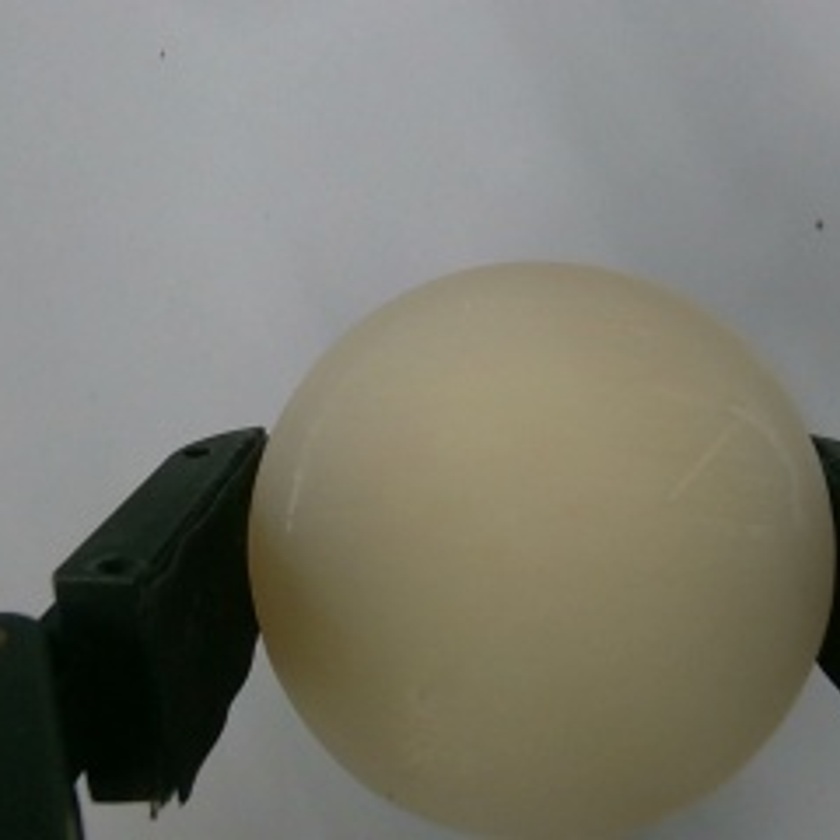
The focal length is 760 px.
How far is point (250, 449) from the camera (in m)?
0.092
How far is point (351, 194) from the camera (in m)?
0.155
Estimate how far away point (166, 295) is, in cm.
15.5
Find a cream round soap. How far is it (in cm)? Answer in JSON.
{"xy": [540, 519], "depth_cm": 7.5}
